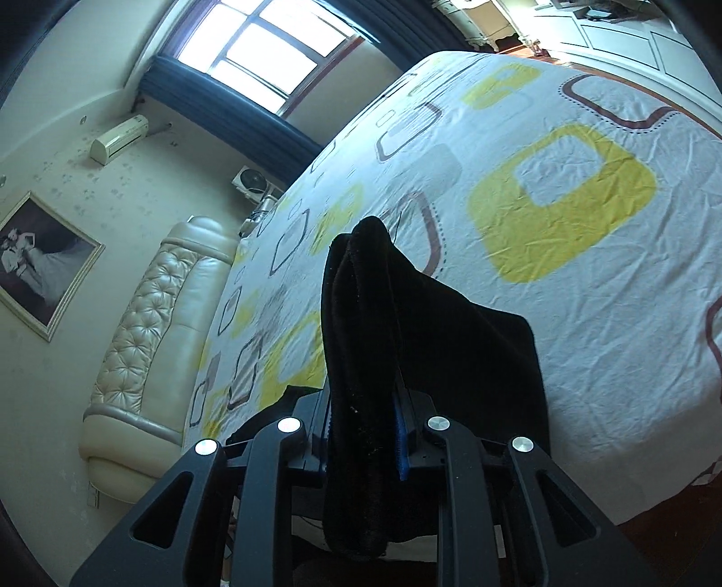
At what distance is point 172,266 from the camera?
1.513m

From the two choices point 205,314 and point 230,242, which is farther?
point 230,242

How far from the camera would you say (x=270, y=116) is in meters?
2.378

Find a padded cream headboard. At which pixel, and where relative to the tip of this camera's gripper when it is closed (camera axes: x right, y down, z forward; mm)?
(148, 326), offset (-1245, 99, 1082)

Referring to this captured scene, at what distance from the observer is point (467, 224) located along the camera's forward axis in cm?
37.0

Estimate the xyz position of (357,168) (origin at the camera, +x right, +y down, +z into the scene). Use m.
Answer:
(-0.031, -0.440, 0.831)

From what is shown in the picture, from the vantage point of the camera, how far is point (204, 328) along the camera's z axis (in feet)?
4.636

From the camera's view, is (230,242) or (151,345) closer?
(151,345)

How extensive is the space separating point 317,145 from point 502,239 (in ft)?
10.087

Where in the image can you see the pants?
(361, 343)

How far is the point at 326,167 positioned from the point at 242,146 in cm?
221.0

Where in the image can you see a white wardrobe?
(632, 28)

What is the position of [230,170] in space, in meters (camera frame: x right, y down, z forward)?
(-1.573, -1.531, 2.662)

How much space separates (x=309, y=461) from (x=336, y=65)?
3.293 m

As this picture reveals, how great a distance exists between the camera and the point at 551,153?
0.294 metres

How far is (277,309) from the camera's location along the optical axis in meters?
0.764

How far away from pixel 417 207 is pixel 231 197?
2738mm

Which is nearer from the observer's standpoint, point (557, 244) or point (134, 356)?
point (557, 244)

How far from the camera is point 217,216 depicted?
2319mm

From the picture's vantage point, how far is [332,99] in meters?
2.421
